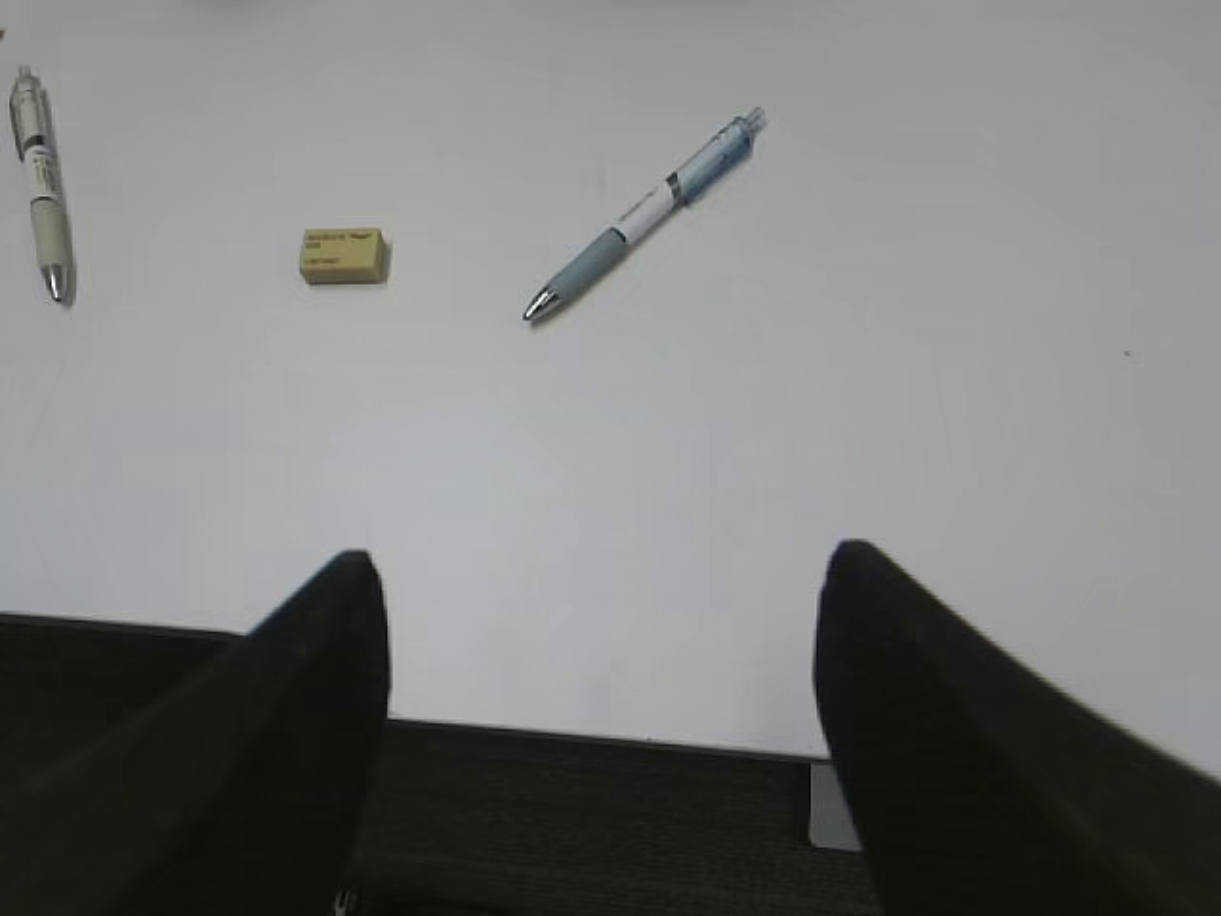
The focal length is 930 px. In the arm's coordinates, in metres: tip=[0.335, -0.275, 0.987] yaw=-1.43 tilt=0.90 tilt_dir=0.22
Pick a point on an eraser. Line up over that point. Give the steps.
Eraser: pixel (346, 254)
Going straight down, the gripper lands at: (679, 868)
Gap right in the image ≈ -0.119 m
Gap up in the image ≈ 0.206 m
Image right, in the arm's axes = (cos(yaw), sin(yaw)) = (cos(-1.43), sin(-1.43)) = (0.140, -0.990)
Image up, in the arm's axes = (-sin(yaw), cos(yaw)) = (0.990, 0.140)
Move = gap right · image right + gap up · image up = -0.119 · (0.140, -0.990) + 0.206 · (0.990, 0.140) = (0.187, 0.147) m
Target = tip + move = (0.335, -0.275) + (0.187, 0.147) = (0.522, -0.128) m
Length of the move = √(0.187² + 0.147²) = 0.238 m
Lined up already (within 0.02 m)? 0.238 ≥ 0.02, so no
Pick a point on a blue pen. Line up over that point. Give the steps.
Blue pen: pixel (645, 210)
Going straight down, the gripper lands at: (679, 868)
Gap right in the image ≈ 0.004 m
Gap up in the image ≈ 0.223 m
Image right, in the arm's axes = (cos(yaw), sin(yaw)) = (cos(-1.43), sin(-1.43)) = (0.140, -0.990)
Image up, in the arm's axes = (-sin(yaw), cos(yaw)) = (0.990, 0.140)
Move = gap right · image right + gap up · image up = 0.004 · (0.140, -0.990) + 0.223 · (0.990, 0.140) = (0.221, 0.027) m
Target = tip + move = (0.335, -0.275) + (0.221, 0.027) = (0.556, -0.248) m
Length of the move = √(0.221² + 0.027²) = 0.223 m
Lined up already (within 0.02 m)? 0.223 ≥ 0.02, so no
